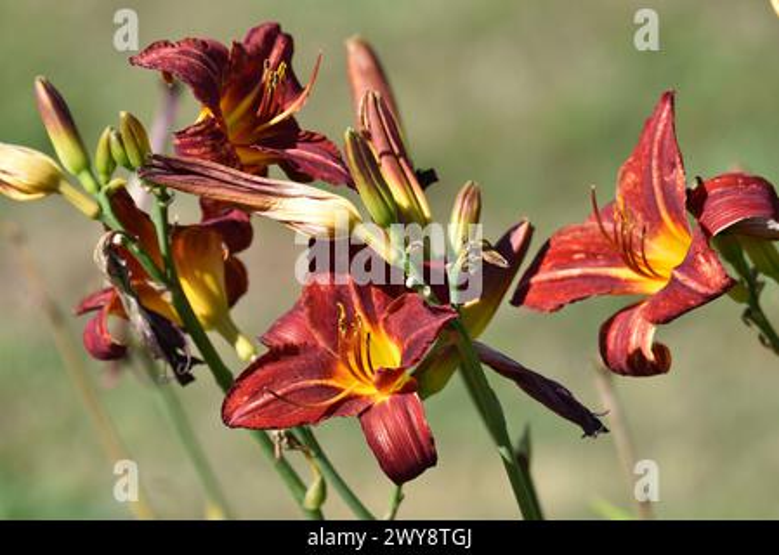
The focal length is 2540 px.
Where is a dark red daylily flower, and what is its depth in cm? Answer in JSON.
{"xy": [634, 255], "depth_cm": 91.9}
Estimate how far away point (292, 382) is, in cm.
87.8
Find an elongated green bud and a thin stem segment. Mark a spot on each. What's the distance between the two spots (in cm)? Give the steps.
Elongated green bud: at (61, 127), depth ≈ 93.5 cm
Thin stem segment: at (495, 424), depth ≈ 86.4 cm
Difference in the image plane ≈ 18.9 cm
Depth difference = 93.5 - 86.4 = 7.1 cm
Total distance = sqrt(difference in the image plane^2 + depth difference^2) = sqrt(18.9^2 + 7.1^2) = 20.2 cm
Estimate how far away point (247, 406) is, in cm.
86.5
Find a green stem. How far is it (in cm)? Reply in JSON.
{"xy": [214, 354], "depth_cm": 90.2}
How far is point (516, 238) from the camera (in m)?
0.91
